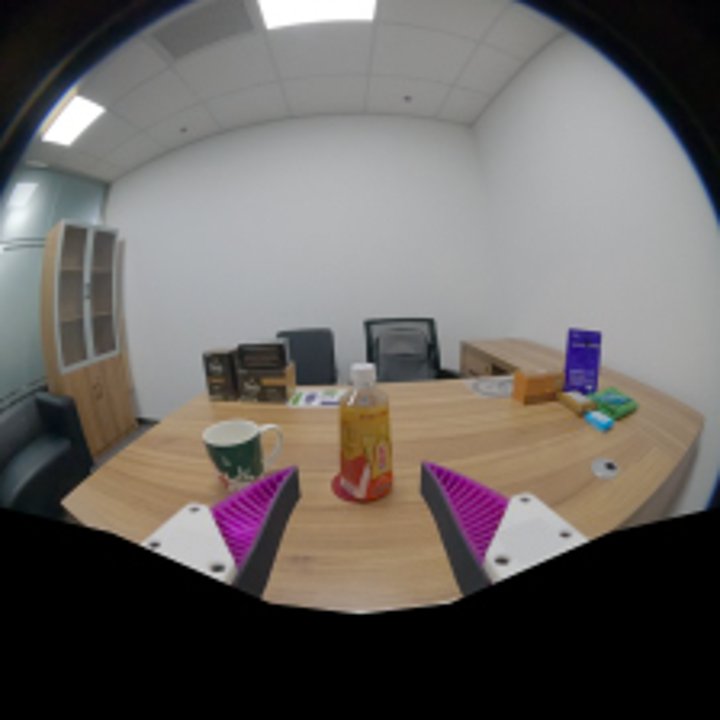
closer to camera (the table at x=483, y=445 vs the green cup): the green cup
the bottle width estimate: 5 cm
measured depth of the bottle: 33 cm
